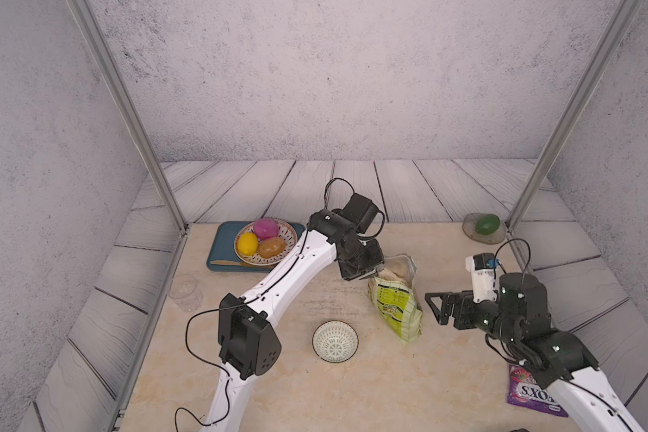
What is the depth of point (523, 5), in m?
0.78
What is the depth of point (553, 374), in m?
0.49
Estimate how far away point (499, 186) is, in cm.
116.1
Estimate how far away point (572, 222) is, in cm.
97.3
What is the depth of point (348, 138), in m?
1.02
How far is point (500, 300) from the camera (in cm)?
58.3
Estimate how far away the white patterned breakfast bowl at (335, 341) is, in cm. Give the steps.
True span ≈ 11.8 cm
Edge pixels: (319, 357), (351, 325)
Span in the image = √((351 − 319)² + (357 − 325)²) = 45 px
Focal length ≈ 350 px
Depth = focal length × true span ÷ span in the image = 350 × 11.8 ÷ 45 = 91.8 cm
